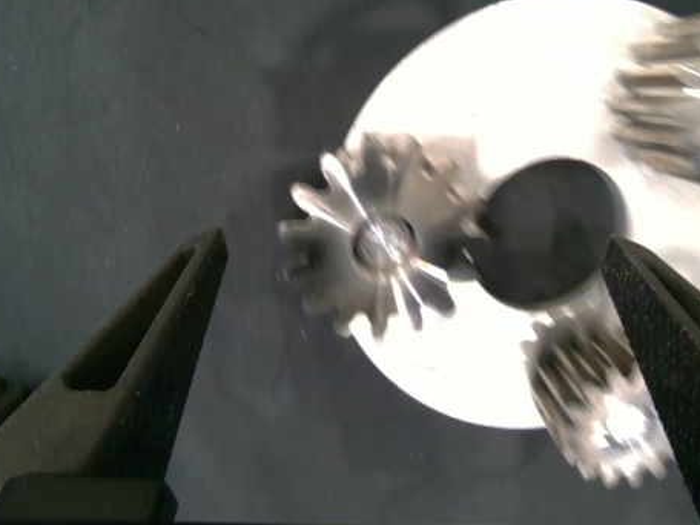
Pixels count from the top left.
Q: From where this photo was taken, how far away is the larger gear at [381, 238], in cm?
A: I'd say 12.8 centimeters.
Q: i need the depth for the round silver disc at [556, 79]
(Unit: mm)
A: Estimated at 138 millimeters.
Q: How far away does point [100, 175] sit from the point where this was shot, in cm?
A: It's 15.4 centimeters away.
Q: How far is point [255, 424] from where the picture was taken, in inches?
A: I'd say 7.2 inches.
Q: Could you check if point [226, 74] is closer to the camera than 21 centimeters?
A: Yes.
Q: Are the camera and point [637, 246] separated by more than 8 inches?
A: No.
